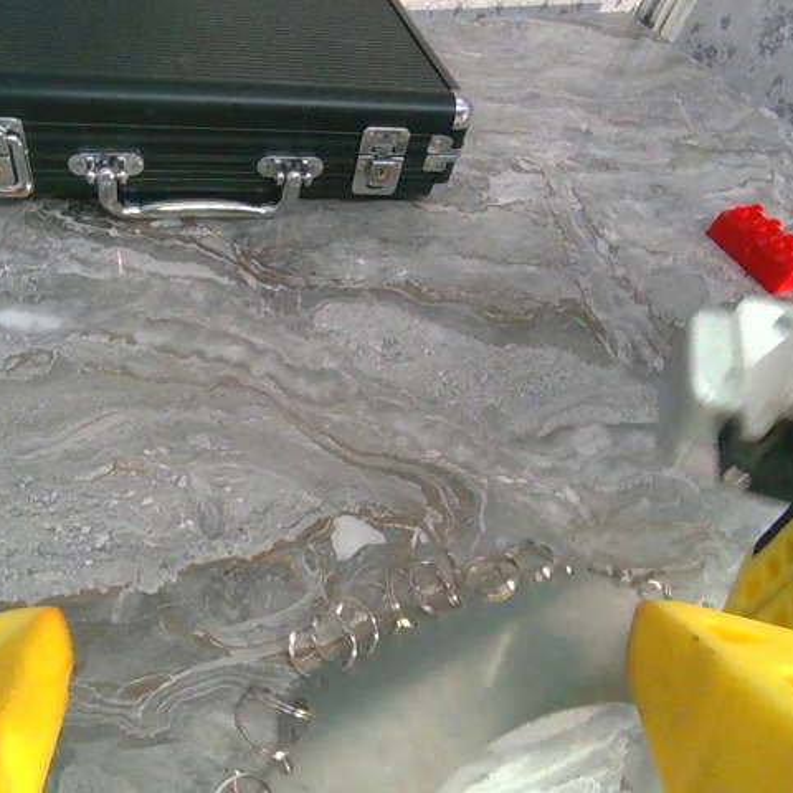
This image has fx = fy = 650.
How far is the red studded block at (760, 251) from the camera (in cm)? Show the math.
Actual size ≈ 3.7 cm
Endpoints: (745, 270), (782, 227)
Apparent size = √((782 − 745)² + (270 − 227)²) = 57 px
Distance from the camera = focal length × actual size ÷ apparent size = 650 × 3.7 ÷ 57 = 42.2 cm
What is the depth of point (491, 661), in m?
0.240
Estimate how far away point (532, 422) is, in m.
0.315
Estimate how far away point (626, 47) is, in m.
0.631
